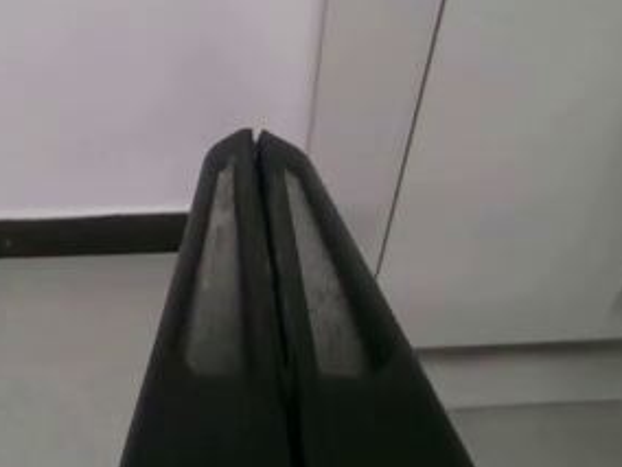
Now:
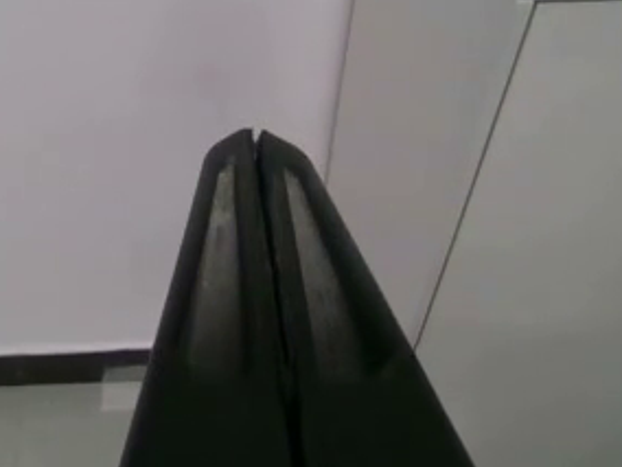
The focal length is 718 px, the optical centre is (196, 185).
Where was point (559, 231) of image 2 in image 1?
out of view
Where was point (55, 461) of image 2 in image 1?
[44, 329]
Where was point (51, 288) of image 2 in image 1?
[39, 135]
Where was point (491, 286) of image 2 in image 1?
out of view
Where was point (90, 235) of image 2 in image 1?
[79, 68]
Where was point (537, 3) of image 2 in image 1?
out of view
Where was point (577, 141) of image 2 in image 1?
out of view
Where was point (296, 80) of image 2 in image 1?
out of view
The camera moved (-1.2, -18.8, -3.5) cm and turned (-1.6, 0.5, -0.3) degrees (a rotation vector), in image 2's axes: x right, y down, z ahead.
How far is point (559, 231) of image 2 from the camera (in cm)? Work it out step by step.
Match in image 1: out of view, so can't triangulate
Estimated depth ≈ 40.0 cm
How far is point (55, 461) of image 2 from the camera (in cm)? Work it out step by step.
Match in image 1: (44, 329)
Lens distortion: small
Corrected for the turn = (44, 329) rotated by (1.6, -0.5, 0.3) degrees = (38, 308)
Disparity in y = 308 − 461 = -153 px
Pixels from centre = 308 − 185 = 123 px
Depth = (focal length × move down − pixels from centre × move ahead) / disparity = (718 × (-18.8) − 123 × (-3.5)) / (-153) = (-13498.4 − (-430.5)) / (-153) = -13067.9 / (-153) = 85.4 cm
